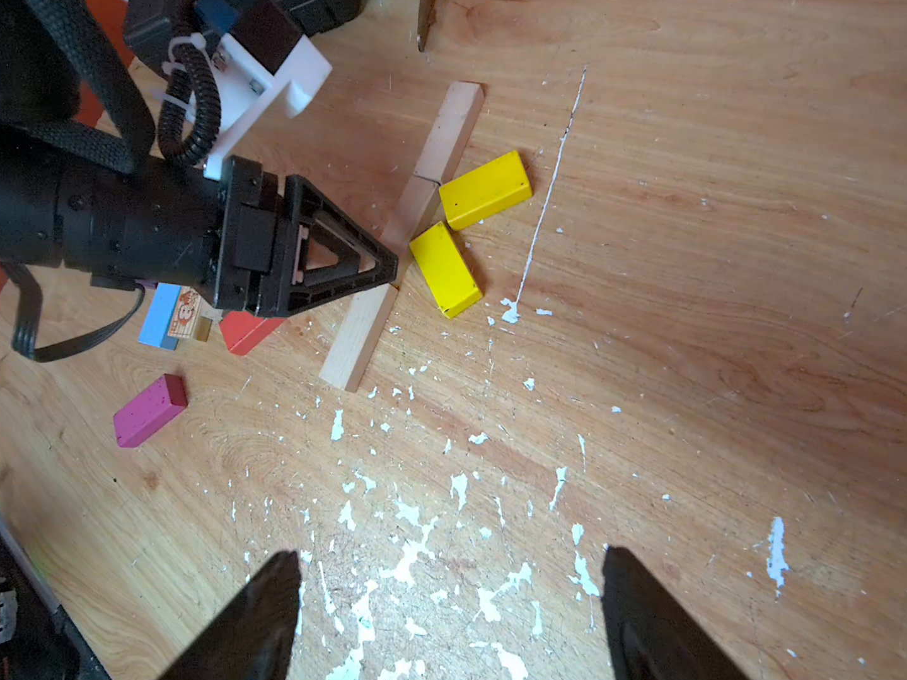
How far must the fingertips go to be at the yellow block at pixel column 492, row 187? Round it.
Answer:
approx. 24 cm
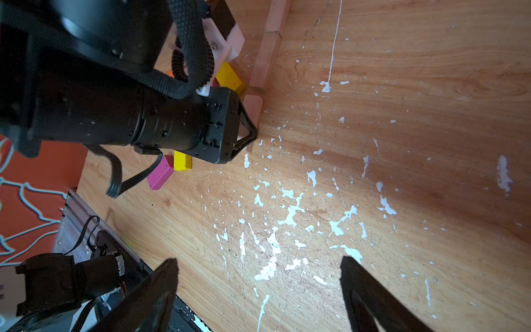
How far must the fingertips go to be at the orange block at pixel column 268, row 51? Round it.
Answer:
approx. 27 cm
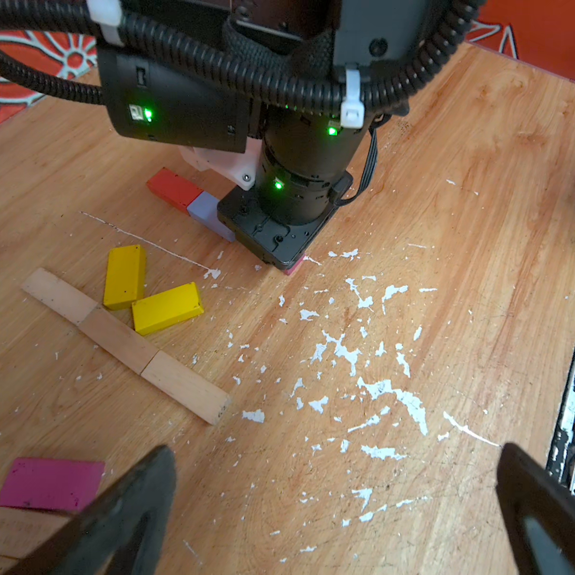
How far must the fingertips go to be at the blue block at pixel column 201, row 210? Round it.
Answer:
approx. 32 cm
